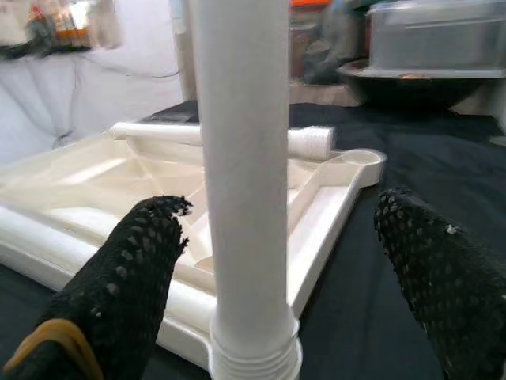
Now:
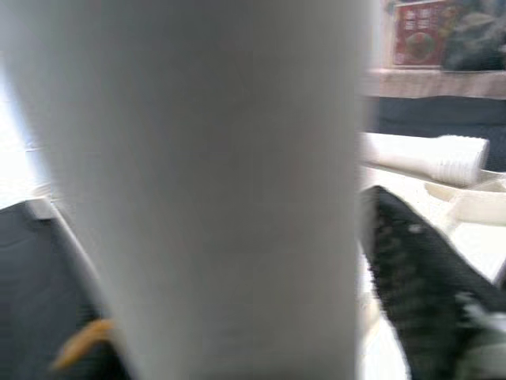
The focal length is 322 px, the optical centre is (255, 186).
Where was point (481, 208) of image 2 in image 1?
[332, 174]
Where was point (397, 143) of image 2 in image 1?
hidden
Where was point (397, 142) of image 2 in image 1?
hidden
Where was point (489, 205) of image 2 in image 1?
[336, 171]
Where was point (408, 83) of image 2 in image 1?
hidden
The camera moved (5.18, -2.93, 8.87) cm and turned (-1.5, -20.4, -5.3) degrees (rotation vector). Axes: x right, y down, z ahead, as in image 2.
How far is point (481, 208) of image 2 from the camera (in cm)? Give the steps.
Match in image 1: (332, 174)
Lens distortion: small
Without the rotation = (332, 174) rotated by (1.5, 20.4, 5.3) degrees = (472, 177)
Shift in y = 177 - 208 = -31 px
Pixels from centre = 177 - 186 = -9 px
Depth = (focal length × move down - pixels from centre × move ahead) / shift = (322 × (-2.93) - (-9) × 8.87) / (-31) = (-943.46 - (-79.83)) / (-31) = -863.63 / (-31) = 27.9 cm
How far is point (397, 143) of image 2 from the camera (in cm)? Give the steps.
Match in image 1: hidden, so can't triangulate
Estimated depth ≈ 35.2 cm
